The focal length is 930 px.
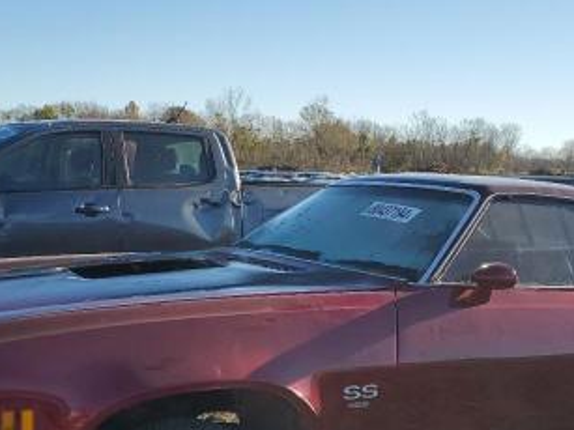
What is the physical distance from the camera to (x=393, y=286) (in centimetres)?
380

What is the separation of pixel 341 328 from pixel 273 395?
38 centimetres

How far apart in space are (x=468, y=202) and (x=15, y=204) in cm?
397

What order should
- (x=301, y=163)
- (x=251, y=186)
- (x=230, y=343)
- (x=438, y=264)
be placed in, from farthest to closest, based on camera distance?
1. (x=301, y=163)
2. (x=251, y=186)
3. (x=438, y=264)
4. (x=230, y=343)

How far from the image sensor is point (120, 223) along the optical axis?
7.40m

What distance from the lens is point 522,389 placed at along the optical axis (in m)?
3.94

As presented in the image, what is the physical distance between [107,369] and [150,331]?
0.20m

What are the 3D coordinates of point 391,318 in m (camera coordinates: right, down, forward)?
(0.42, 0.42, 3.69)

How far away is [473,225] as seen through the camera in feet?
13.7

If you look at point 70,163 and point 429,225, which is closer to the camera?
point 429,225

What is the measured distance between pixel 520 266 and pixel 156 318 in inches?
71.2

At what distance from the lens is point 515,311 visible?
399 centimetres

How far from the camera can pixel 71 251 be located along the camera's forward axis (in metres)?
7.24

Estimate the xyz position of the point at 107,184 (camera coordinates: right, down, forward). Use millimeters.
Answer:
(-1396, -234, 7468)

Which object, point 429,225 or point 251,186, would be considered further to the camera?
point 251,186

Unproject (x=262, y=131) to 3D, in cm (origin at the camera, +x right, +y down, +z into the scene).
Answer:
(-188, -668, 7626)

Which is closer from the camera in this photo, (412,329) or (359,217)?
(412,329)

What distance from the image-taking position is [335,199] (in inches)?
193

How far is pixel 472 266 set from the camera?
160 inches

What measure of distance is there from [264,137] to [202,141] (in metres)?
66.4

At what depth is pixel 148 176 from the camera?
7.65 metres

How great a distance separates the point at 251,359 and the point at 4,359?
0.83 m

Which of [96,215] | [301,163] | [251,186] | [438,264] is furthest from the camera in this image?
[301,163]
